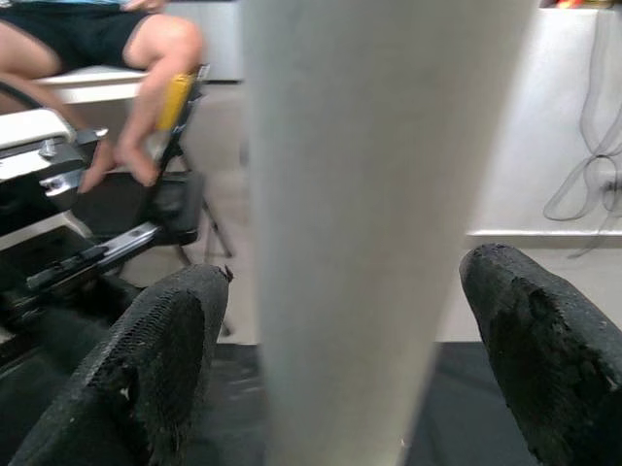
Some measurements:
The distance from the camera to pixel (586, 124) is 1110 millimeters.
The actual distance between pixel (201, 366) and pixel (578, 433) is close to 70 millimeters.
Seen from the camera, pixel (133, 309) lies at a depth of 73 millimeters.
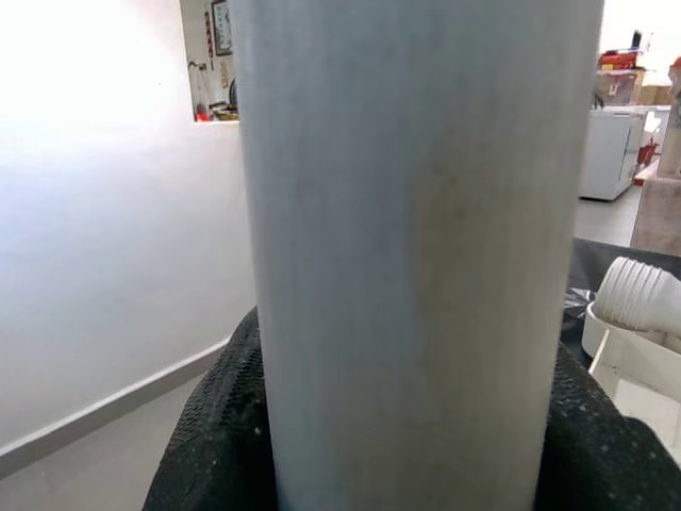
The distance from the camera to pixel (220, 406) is 61 millimeters.
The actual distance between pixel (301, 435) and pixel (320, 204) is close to 30 millimeters.
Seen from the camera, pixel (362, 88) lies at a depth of 44 millimeters.
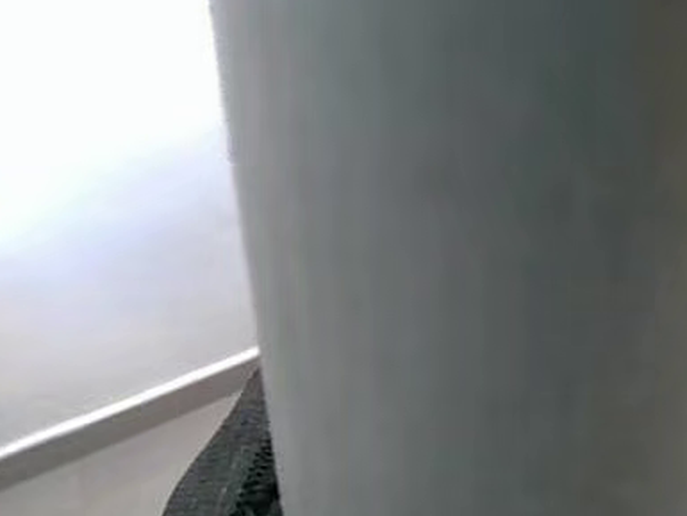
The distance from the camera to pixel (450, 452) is 50 millimeters.
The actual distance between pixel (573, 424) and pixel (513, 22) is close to 26 millimeters.
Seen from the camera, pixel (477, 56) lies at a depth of 40 millimeters.
